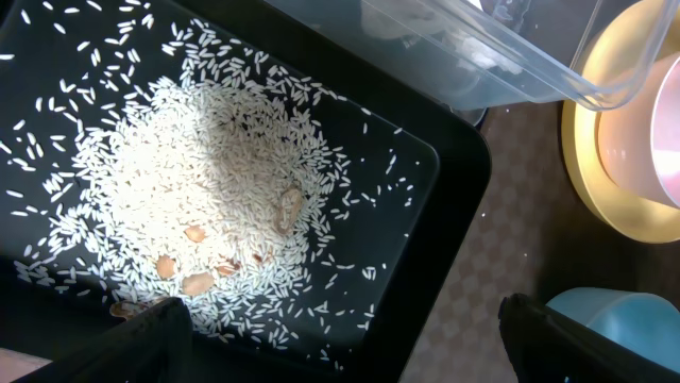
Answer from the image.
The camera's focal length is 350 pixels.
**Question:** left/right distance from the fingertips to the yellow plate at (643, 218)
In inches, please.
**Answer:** 9.6 to the right

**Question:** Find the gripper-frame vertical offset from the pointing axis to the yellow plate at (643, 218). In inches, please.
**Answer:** 2.7 down

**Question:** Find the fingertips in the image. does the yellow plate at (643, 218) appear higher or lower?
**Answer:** higher

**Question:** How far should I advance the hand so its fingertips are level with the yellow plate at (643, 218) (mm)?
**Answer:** 168

